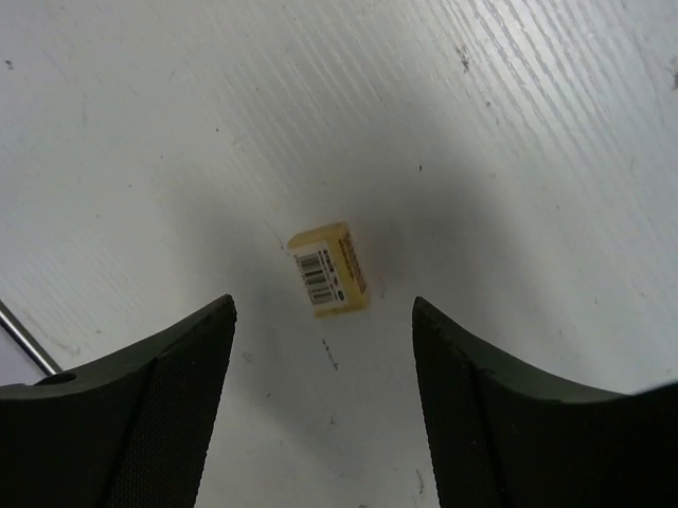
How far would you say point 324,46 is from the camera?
0.455 ft

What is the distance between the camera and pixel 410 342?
0.17 meters

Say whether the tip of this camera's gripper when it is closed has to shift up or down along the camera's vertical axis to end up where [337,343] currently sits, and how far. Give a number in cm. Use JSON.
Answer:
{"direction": "down", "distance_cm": 1.9}

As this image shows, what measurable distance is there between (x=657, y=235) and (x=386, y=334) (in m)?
0.10

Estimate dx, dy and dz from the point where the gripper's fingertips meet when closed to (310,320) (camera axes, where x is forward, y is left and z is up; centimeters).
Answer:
(2.9, 0.6, -0.9)

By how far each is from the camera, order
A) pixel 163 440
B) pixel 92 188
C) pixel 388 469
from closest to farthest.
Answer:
pixel 163 440, pixel 92 188, pixel 388 469

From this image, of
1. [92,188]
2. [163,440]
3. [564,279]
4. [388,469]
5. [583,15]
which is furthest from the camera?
[388,469]

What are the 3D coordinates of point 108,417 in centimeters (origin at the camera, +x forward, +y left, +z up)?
(6.9, 3.9, -2.7)

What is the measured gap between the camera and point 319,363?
0.610 feet

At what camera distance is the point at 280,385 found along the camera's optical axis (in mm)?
196

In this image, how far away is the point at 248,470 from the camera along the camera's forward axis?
0.727ft

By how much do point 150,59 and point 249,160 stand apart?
2.02 inches

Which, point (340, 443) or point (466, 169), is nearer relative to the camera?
point (466, 169)

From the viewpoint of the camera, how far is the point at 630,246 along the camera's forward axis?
14.1 centimetres

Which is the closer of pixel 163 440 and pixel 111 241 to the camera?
pixel 163 440

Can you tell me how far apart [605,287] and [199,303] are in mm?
164

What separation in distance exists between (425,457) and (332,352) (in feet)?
0.22

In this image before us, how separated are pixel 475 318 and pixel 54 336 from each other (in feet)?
0.69

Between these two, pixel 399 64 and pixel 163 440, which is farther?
pixel 399 64

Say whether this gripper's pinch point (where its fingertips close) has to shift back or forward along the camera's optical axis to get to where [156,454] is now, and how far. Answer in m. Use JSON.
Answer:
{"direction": "back", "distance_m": 0.062}

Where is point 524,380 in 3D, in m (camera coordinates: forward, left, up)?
(0.078, -0.035, -0.023)

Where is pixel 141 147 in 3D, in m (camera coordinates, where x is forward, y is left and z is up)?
(0.166, 0.080, 0.046)

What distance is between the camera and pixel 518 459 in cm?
6.2

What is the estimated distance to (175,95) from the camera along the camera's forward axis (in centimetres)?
15.6

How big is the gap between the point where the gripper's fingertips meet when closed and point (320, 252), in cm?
2.0

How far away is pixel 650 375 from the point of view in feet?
0.51

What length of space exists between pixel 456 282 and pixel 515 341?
3.4 centimetres
